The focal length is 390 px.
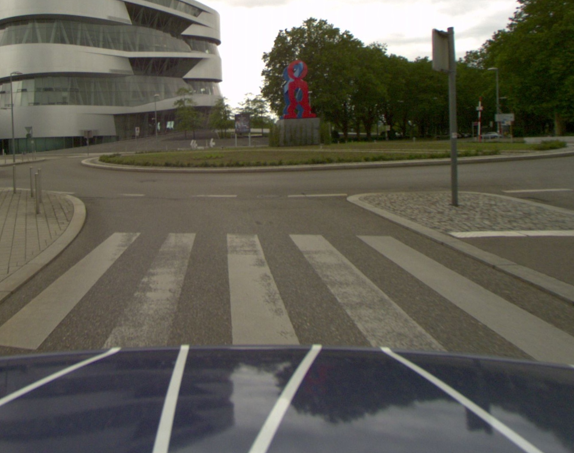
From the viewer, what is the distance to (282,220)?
26.8 feet

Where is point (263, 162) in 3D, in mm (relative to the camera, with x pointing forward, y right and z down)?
(19021, -1256, -3049)

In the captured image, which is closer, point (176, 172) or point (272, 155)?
point (176, 172)

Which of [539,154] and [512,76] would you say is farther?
[512,76]

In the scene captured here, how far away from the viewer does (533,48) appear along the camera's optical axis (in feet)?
174

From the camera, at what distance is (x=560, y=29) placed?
51.4 m

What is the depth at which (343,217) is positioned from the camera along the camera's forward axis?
338 inches

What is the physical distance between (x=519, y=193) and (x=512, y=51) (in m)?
54.0

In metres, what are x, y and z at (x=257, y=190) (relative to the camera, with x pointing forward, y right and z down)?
(12.47, -1.02, -1.13)

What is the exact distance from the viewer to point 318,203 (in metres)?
10.2

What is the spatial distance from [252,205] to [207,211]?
3.99 feet

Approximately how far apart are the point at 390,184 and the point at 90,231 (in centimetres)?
930

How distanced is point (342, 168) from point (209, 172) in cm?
584

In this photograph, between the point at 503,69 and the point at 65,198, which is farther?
the point at 503,69

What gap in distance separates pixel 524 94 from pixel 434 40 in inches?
2317

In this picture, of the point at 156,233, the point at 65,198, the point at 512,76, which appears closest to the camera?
the point at 156,233

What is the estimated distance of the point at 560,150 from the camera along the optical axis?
23.6 m

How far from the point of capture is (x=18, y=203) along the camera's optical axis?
9692 mm

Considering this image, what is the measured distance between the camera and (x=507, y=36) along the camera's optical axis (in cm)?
5765

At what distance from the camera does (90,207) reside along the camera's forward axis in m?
10.1

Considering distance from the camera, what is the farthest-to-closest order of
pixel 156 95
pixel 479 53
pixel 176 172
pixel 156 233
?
1. pixel 479 53
2. pixel 156 95
3. pixel 176 172
4. pixel 156 233

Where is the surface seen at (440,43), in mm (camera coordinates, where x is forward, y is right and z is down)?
(8295, 2958, -3664)

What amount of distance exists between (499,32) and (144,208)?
63.5 meters
